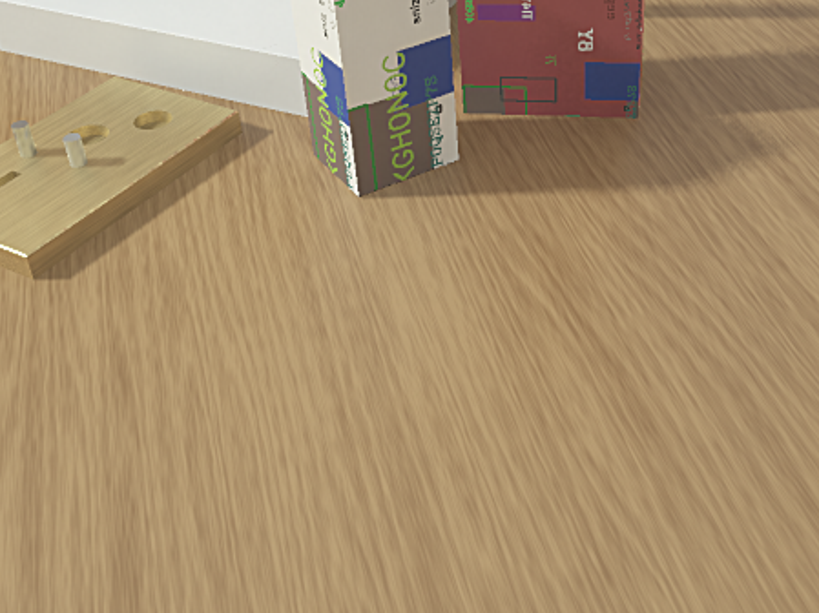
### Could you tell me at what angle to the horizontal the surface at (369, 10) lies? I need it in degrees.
90 degrees

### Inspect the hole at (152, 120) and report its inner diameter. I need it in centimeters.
1.4 cm

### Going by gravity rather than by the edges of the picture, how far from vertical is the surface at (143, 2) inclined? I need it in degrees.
90 degrees

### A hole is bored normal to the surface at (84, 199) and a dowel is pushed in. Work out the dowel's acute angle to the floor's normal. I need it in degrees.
0 degrees

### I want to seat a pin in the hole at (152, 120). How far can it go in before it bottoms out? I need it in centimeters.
0.4 cm

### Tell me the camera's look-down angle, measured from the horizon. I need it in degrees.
38 degrees

